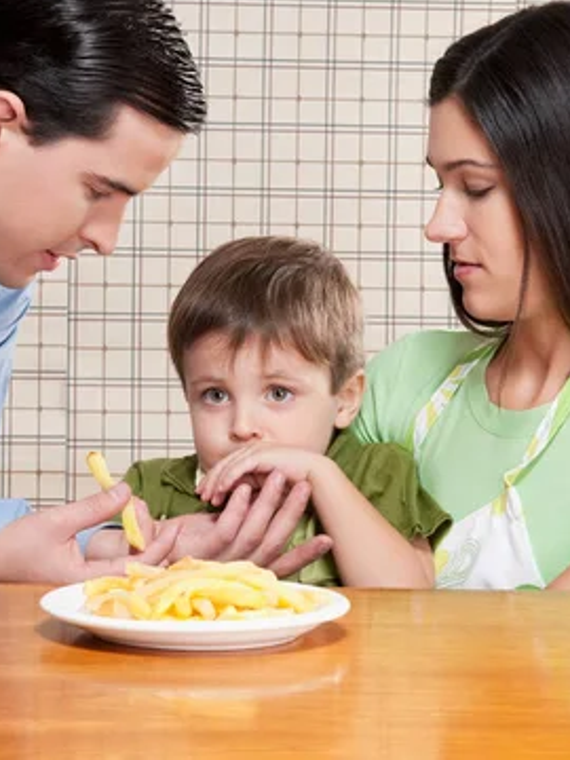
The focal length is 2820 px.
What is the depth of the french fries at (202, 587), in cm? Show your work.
Opposite edges: (84, 595), (317, 597)
Actual span ≈ 12.9 cm
Apparent span = sqrt((317 - 84)^2 + (597 - 595)^2) = 233 px
Distance from the camera = focal length * actual span / apparent span = 2820 * 12.9 / 233 = 156.1 cm
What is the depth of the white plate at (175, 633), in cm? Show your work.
Opposite edges: (39, 608), (350, 610)
Actual span ≈ 16.8 cm
Apparent span = sqrt((350 - 39)^2 + (610 - 608)^2) = 311 px
Distance from the camera = focal length * actual span / apparent span = 2820 * 16.8 / 311 = 152.3 cm
